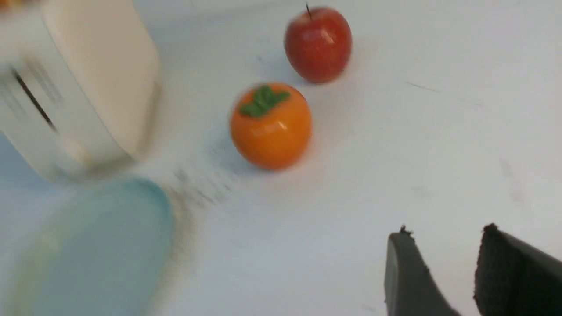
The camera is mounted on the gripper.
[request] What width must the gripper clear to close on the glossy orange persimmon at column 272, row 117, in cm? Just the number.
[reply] 7.8
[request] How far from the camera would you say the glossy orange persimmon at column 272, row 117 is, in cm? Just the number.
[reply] 35.9
